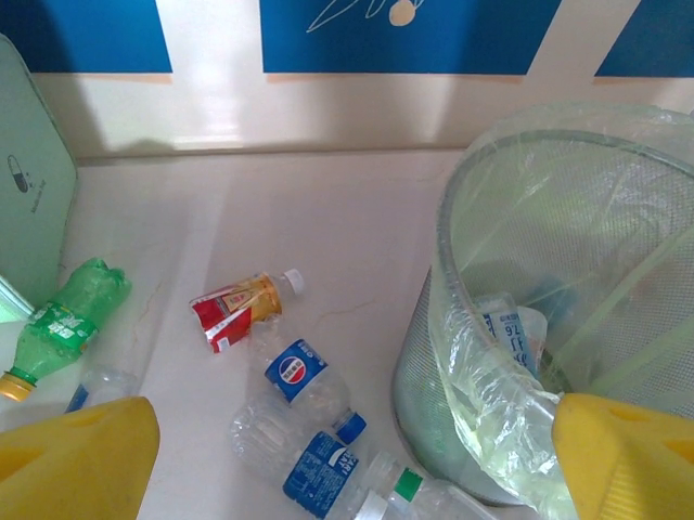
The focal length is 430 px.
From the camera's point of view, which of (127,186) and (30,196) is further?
(127,186)

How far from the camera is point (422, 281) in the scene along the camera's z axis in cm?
58.3

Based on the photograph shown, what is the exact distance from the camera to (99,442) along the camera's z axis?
75 mm

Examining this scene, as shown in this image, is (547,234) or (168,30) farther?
(168,30)

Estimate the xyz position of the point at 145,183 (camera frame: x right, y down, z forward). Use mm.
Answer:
(-301, -113, 633)

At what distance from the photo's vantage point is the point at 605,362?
0.447 meters

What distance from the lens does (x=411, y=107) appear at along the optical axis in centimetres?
70.0

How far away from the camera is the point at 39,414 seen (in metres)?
0.435

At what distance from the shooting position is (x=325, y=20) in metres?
0.564

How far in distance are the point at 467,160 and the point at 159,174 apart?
50.5 centimetres

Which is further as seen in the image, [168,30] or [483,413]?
[168,30]

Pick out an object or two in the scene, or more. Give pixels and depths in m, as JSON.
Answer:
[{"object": "green bottle", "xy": [65, 325], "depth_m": 0.436}, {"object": "Pepsi-labelled bottle", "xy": [304, 379], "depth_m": 0.434}, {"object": "blue-labelled bottle", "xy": [315, 466], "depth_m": 0.380}, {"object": "red-and-yellow-labelled bottle", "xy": [239, 307], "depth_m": 0.470}]

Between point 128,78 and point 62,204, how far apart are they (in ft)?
0.636

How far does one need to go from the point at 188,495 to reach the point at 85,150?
53.7 centimetres

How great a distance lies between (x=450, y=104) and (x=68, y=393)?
0.667 meters

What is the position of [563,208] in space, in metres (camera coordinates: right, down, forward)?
(0.201, -0.047, 0.395)

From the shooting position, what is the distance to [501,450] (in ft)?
0.720

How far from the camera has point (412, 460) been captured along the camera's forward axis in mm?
445
